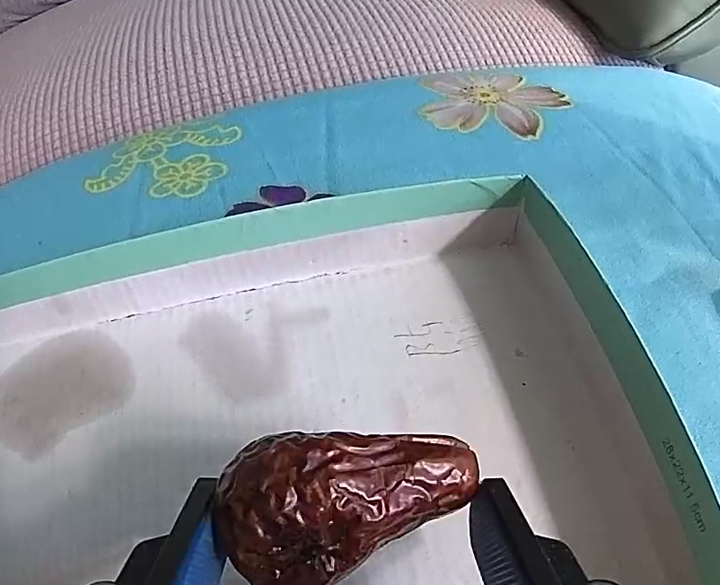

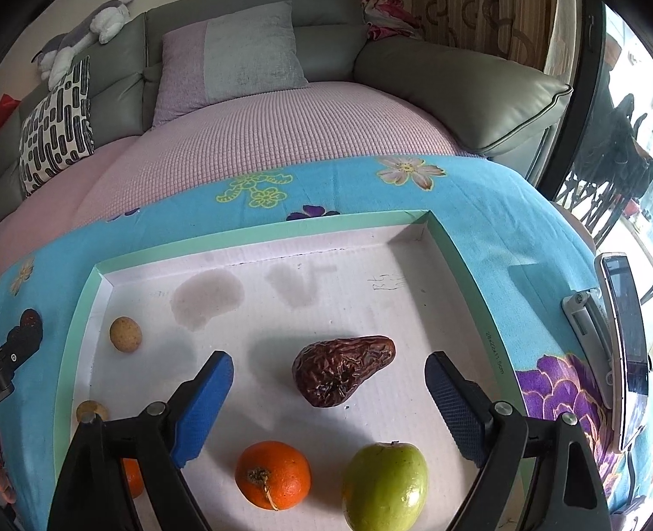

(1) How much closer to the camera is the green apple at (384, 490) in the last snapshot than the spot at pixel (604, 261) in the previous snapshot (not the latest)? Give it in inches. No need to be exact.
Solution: 5 inches
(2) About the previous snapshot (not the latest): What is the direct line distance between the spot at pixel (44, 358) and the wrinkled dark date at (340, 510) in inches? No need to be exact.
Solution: approximately 5 inches
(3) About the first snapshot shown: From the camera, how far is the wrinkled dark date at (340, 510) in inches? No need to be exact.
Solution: approximately 4 inches
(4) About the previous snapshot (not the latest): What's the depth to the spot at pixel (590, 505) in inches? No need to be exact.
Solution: approximately 5 inches
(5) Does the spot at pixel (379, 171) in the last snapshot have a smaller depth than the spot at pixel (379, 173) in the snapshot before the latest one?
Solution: nope
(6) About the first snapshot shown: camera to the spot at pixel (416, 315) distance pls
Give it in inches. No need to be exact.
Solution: approximately 7 inches
